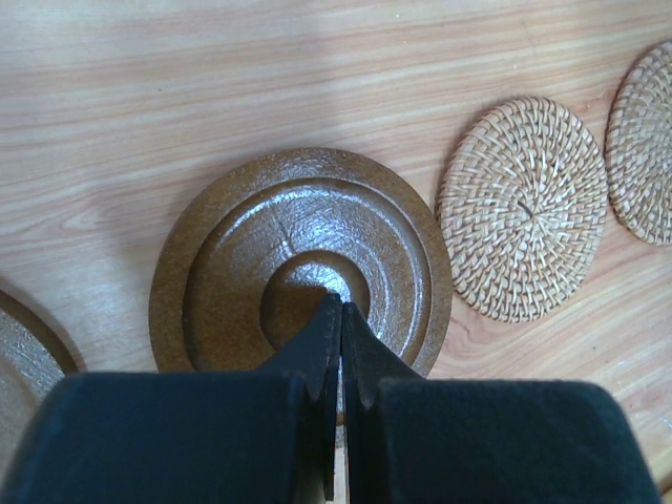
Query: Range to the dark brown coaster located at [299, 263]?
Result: 139 millimetres
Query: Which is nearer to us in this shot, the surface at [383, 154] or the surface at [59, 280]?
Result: the surface at [59, 280]
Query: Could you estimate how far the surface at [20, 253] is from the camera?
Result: 117 millimetres
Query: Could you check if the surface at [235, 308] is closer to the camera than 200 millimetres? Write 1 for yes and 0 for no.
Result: 1
